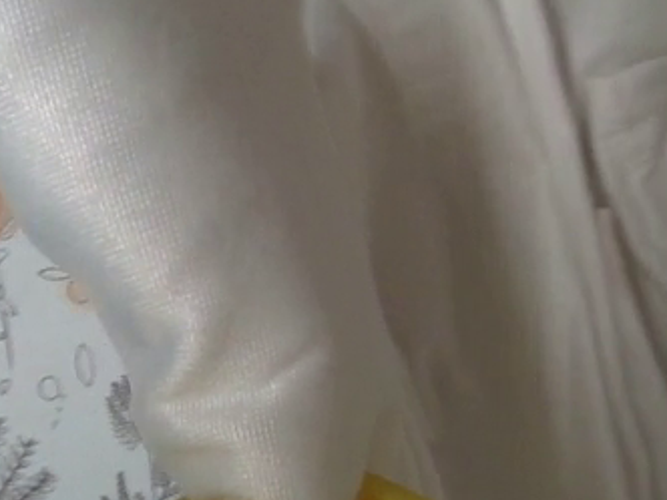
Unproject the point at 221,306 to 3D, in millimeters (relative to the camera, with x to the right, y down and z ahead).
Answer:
(-10, 5, 68)

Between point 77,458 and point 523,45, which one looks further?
point 77,458

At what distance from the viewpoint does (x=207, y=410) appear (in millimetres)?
70

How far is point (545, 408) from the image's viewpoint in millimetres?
174

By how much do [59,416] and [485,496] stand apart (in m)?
0.11

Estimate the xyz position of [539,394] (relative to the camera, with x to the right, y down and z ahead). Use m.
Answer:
(0.044, 0.031, 0.174)

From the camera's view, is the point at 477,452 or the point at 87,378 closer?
the point at 477,452

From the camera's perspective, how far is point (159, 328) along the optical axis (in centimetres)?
6.8

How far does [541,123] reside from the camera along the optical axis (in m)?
0.17

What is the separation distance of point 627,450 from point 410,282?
0.201 feet

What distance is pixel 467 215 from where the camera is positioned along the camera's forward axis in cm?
17.0

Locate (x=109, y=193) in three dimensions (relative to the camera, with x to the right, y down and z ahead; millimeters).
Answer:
(-19, -5, 64)

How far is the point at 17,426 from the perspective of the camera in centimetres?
20.4

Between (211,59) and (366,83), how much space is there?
0.09 meters

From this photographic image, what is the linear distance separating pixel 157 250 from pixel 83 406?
15.4 centimetres

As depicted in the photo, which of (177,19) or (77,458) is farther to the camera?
(77,458)

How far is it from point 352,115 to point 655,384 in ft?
0.30

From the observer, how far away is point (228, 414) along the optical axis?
0.230 feet

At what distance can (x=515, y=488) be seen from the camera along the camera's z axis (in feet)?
0.58

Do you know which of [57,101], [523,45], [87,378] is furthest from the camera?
[87,378]

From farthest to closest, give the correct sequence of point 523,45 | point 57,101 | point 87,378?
point 87,378
point 523,45
point 57,101

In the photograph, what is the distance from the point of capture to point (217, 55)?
69 mm

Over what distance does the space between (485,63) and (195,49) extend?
10.8 centimetres
